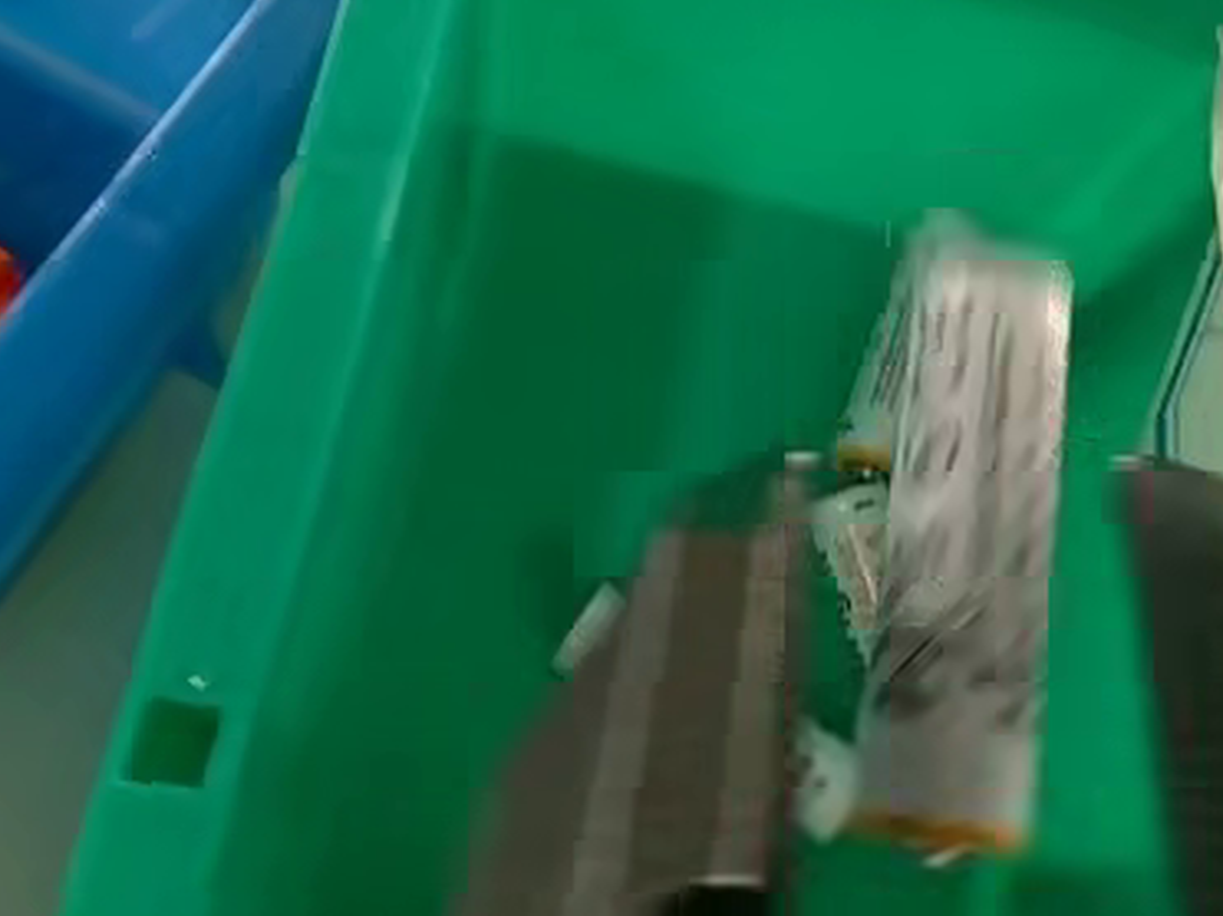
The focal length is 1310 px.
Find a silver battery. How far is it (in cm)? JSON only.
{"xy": [951, 723], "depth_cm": 14.7}
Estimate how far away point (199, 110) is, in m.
0.13
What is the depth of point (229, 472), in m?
0.11
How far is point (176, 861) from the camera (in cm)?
9.6
